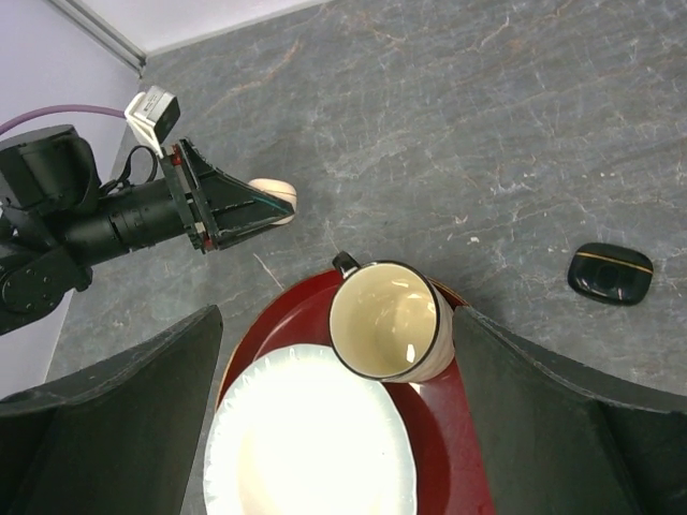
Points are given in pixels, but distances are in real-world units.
Measure the straight-line distance from the point at (528, 164) to the point at (57, 409). Roughly is fine. -> 40cm
How far into the scene is the point at (57, 409), counting from the camera? Roughly is fine. -> 7cm
From this vantage point, how far off is the point at (366, 339)? Roughly is fine. -> 36cm
Kindly provide the distance between the point at (552, 155) and the point at (366, 339). Roughly is fine. -> 24cm
Find the depth of the point at (677, 149). Roughly is fine. -> 33cm
i need the depth for the point at (528, 164)
Roughly is fine. -> 38cm
Which one is farther, camera-wise: the point at (391, 18) or the point at (461, 430)? -> the point at (391, 18)
